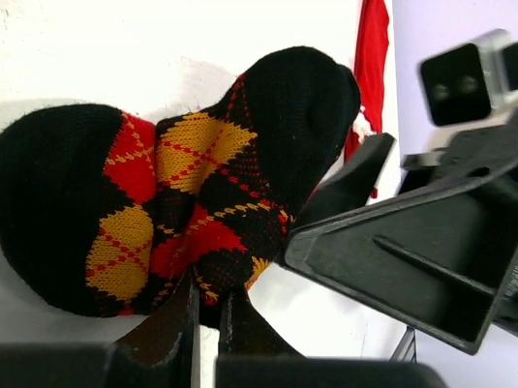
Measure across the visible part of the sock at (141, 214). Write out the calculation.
Real size ~ 10.4 cm
Opposite edges: (3, 249), (327, 169)
Apparent size = sqrt((327 - 3)**2 + (249 - 169)**2) = 334 px
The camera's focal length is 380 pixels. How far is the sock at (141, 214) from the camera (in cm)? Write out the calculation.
Distance = focal length * real size / apparent size = 380 * 10.4 / 334 = 11.8 cm
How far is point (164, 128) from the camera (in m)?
0.14
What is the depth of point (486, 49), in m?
0.19
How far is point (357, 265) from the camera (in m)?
0.14
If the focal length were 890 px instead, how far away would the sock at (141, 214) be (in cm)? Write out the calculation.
Distance = focal length * real size / apparent size = 890 * 10.4 / 334 = 27.7 cm
